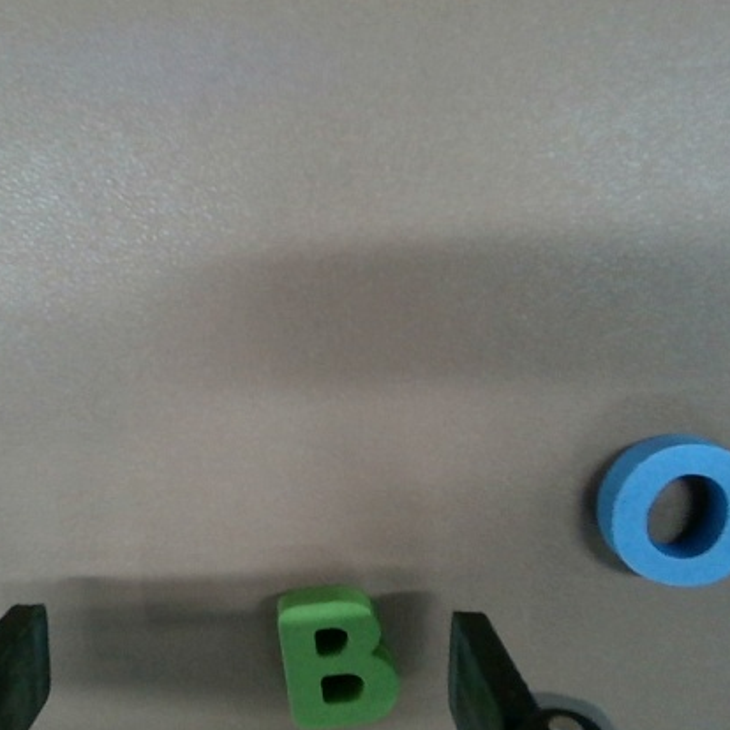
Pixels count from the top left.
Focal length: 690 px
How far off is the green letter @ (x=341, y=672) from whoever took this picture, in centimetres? 15.4 centimetres
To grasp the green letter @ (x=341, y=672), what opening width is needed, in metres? 0.024 metres
